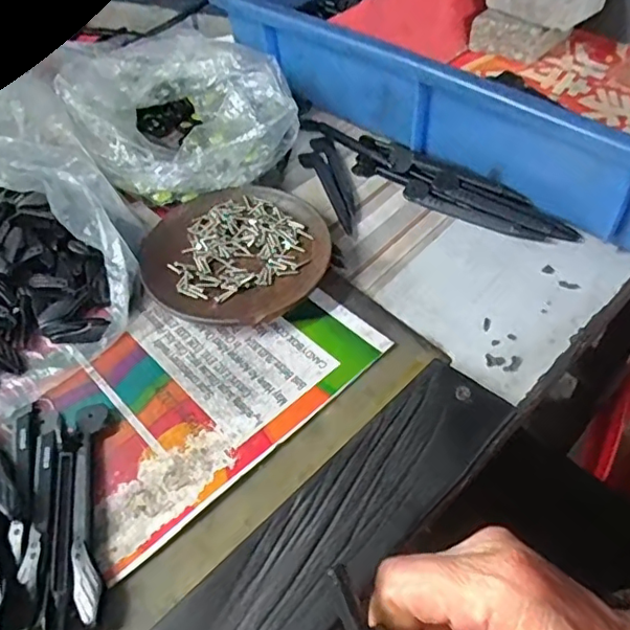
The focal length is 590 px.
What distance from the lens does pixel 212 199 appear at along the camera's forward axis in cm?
40.4

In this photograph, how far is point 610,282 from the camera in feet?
1.180

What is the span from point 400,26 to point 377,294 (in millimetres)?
284

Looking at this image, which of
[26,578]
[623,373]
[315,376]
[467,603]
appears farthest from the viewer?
[623,373]

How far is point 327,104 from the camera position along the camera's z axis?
49.4 centimetres

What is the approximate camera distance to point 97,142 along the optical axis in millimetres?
391

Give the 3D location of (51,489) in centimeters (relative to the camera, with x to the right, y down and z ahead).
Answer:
(-12.2, 8.1, 27.5)

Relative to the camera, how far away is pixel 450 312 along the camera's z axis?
350mm

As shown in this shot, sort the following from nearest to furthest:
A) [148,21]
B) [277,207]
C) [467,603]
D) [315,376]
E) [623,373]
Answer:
[467,603], [315,376], [277,207], [148,21], [623,373]

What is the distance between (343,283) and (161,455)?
0.490 ft

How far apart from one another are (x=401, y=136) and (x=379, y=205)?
0.243ft

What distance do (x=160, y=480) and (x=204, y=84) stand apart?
0.304 meters

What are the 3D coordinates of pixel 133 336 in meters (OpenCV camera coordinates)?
(-0.105, 0.012, 0.343)

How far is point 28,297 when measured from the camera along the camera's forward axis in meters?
0.353

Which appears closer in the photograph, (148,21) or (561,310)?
(561,310)

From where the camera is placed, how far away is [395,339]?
33.4 centimetres

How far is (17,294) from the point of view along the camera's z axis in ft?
1.164

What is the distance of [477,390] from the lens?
29.8cm

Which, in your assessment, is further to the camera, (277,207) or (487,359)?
(277,207)

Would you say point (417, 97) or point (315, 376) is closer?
point (315, 376)

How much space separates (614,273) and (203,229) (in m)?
0.261

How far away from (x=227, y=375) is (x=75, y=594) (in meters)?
0.125

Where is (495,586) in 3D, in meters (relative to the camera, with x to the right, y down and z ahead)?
(0.059, 0.089, 0.194)
